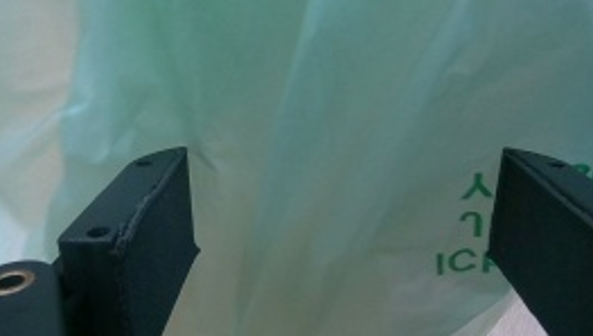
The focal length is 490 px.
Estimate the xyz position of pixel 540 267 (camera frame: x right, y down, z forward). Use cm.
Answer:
(4.1, 1.7, 8.1)

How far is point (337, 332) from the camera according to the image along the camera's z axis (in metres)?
0.14

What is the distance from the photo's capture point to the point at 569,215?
73mm

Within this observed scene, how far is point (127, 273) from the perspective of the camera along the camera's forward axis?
0.240 ft

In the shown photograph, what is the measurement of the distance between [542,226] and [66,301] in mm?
76

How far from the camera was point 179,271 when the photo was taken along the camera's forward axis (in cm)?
9.8

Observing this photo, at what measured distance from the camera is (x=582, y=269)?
69mm

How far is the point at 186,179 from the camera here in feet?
0.34

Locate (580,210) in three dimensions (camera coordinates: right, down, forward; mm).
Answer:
(42, 6, 71)

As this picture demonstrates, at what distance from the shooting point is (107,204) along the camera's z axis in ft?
0.27

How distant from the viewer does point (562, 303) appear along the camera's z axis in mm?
74

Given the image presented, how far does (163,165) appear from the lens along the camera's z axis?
0.317ft

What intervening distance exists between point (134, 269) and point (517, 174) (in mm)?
68

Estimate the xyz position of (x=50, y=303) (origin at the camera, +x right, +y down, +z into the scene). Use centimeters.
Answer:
(-3.3, 1.8, 6.5)

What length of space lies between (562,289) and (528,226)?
14 millimetres
